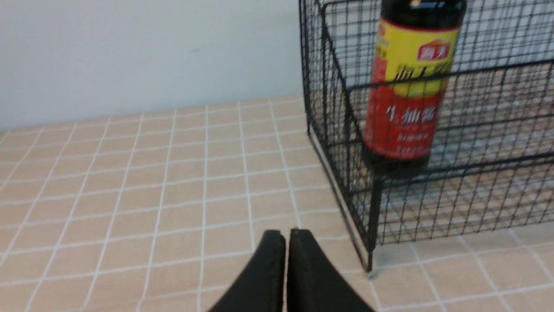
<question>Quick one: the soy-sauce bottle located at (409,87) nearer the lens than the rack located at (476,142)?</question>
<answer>Yes</answer>
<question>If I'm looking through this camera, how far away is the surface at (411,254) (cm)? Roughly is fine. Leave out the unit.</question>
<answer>35</answer>
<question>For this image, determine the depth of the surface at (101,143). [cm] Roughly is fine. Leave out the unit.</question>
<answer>53</answer>
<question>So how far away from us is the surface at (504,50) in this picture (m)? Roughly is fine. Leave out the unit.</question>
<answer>0.64</answer>
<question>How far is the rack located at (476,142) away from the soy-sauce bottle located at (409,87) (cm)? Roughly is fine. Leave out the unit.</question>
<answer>23</answer>
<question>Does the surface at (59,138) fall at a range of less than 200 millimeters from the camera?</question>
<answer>No</answer>
